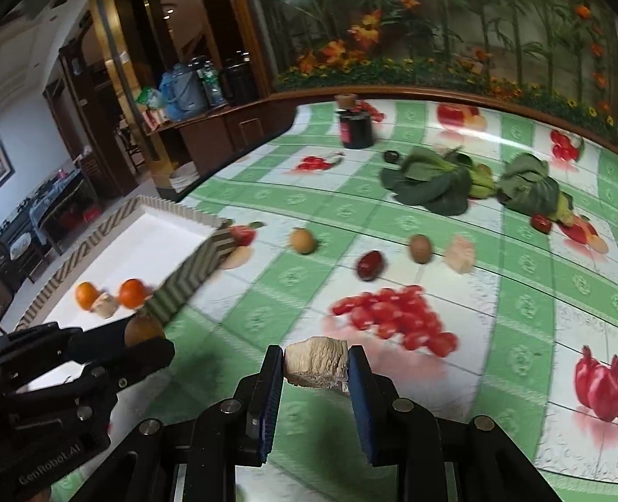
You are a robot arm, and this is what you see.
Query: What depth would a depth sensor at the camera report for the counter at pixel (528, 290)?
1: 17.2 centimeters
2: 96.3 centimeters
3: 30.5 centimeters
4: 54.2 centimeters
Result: 1
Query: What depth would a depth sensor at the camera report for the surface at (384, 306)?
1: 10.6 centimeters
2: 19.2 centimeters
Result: 2
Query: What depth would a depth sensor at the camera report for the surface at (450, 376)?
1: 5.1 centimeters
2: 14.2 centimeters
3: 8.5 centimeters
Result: 2
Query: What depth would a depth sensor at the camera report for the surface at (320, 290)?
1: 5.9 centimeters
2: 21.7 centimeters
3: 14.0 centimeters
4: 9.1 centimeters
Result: 2
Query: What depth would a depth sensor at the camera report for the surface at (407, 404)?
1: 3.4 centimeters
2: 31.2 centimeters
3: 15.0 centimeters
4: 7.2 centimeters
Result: 4
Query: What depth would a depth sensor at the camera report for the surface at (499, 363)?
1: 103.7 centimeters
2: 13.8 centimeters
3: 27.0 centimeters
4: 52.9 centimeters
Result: 2
